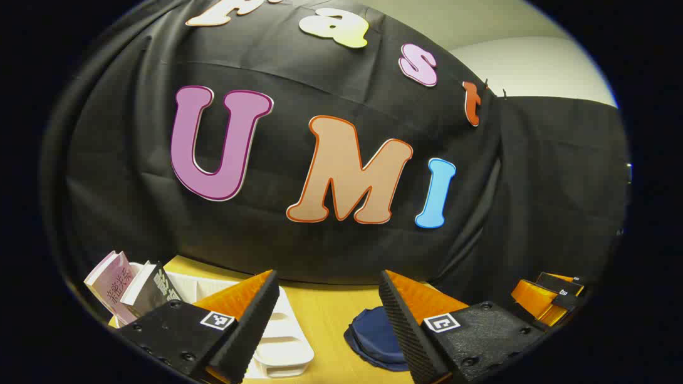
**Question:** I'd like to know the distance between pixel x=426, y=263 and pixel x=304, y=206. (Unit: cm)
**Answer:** 59.6 centimeters

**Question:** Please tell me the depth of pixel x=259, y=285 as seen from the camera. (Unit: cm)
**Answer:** 11.2 centimeters

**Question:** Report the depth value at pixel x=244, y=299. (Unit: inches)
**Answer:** 3.6 inches

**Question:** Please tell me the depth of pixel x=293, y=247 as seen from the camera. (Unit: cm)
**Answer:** 55.9 centimeters

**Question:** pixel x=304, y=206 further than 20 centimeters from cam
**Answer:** Yes

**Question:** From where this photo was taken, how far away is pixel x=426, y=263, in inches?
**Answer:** 29.4 inches

